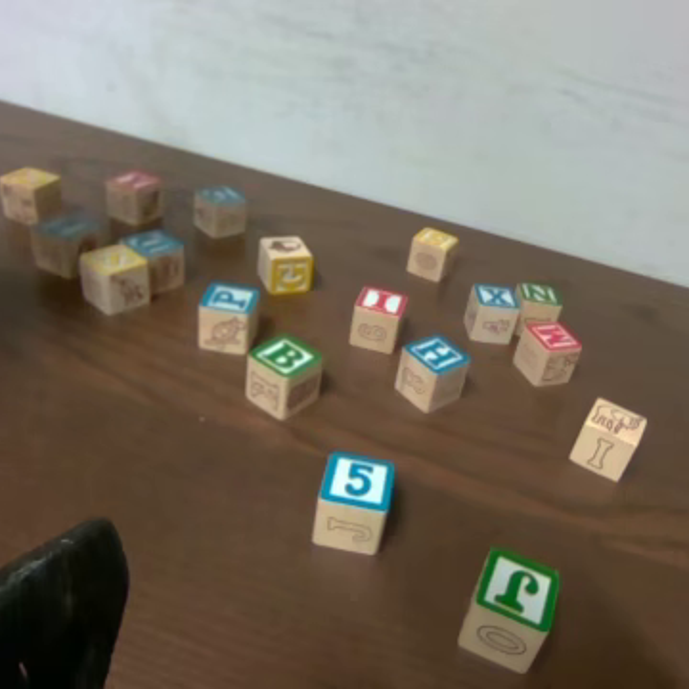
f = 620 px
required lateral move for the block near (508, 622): right
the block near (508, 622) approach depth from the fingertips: 9.8 cm
